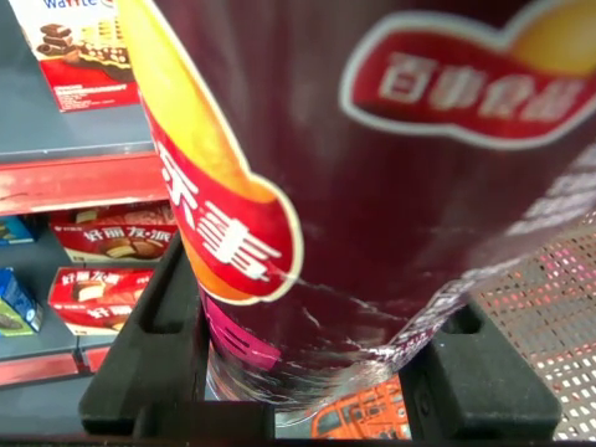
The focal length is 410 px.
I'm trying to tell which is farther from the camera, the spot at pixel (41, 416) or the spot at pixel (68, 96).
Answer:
The spot at pixel (41, 416)
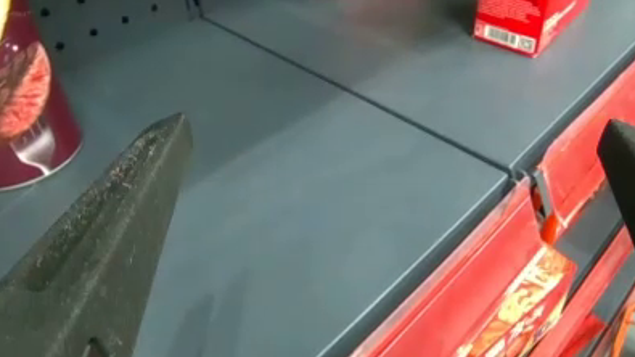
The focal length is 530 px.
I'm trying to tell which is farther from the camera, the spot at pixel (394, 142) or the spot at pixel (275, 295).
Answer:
The spot at pixel (394, 142)
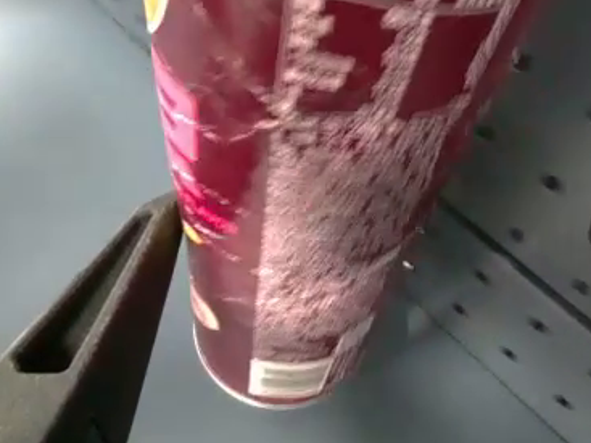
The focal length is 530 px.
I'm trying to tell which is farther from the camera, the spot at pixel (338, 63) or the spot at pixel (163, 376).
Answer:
The spot at pixel (163, 376)
